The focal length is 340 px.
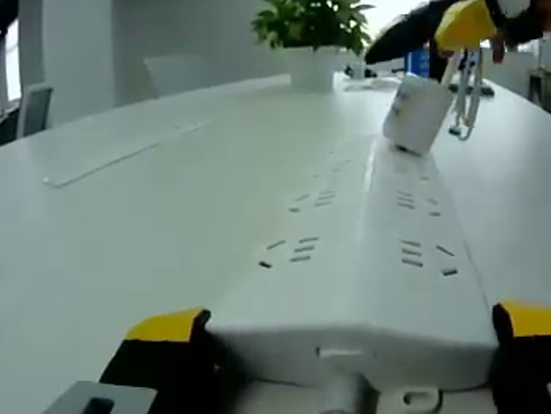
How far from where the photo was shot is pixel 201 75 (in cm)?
161.9

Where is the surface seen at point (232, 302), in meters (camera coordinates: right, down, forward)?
(-0.014, 0.029, 0.099)

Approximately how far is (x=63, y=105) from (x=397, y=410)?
3.196 metres

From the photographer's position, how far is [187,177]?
283mm

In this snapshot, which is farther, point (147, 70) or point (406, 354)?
point (147, 70)

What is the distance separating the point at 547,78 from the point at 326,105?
6.702ft

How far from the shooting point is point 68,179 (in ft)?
1.011

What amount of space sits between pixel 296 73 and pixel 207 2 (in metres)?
2.178

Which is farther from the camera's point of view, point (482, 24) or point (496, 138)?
point (496, 138)

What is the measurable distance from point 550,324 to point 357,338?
56 millimetres

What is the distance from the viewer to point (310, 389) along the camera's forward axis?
0.089 metres

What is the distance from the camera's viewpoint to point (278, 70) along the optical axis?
255.1cm

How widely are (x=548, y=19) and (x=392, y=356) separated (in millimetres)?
290

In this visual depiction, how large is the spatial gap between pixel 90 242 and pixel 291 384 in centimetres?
15.6

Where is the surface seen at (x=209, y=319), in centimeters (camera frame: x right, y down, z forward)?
(-2.1, 3.5, 9.8)

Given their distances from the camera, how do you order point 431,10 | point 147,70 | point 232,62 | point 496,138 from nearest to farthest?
point 431,10 < point 496,138 < point 147,70 < point 232,62

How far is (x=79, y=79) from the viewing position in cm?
253.2

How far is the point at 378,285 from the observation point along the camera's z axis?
0.296ft

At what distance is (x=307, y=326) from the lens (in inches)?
3.17

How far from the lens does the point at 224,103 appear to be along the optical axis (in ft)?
2.401

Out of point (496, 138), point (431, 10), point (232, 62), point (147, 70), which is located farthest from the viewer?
point (232, 62)

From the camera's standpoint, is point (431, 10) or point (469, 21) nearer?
point (469, 21)

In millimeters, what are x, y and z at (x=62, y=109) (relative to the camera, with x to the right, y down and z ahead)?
(-1943, -742, 2451)
